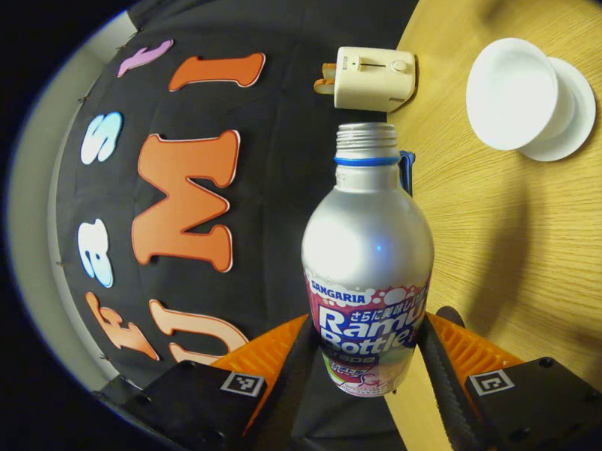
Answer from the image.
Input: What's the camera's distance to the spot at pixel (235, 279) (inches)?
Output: That's 23.9 inches.
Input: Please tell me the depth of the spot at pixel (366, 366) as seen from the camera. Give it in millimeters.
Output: Its depth is about 104 millimeters.
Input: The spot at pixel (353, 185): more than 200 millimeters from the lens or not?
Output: No.
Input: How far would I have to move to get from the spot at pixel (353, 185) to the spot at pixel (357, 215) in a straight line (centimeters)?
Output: Close to 1.4 centimeters.
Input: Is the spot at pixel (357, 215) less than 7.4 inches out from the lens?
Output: Yes.
